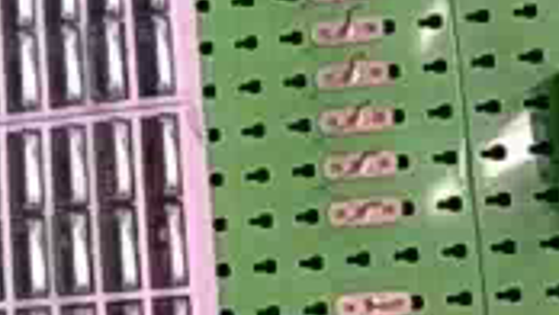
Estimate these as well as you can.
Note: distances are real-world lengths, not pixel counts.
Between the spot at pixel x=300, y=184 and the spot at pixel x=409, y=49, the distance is 187 millimeters.
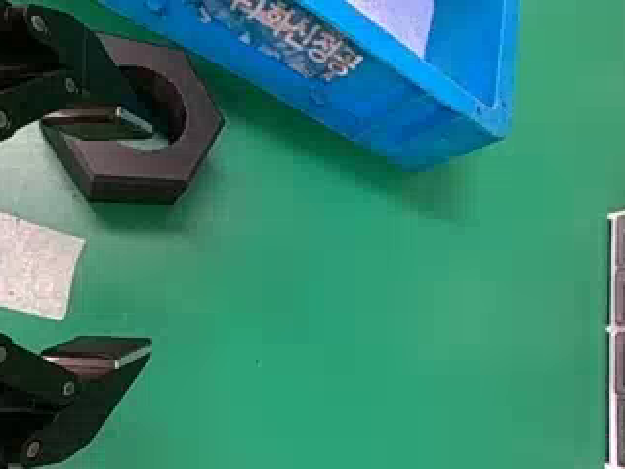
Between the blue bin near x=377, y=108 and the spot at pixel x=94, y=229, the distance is 219 millimeters.
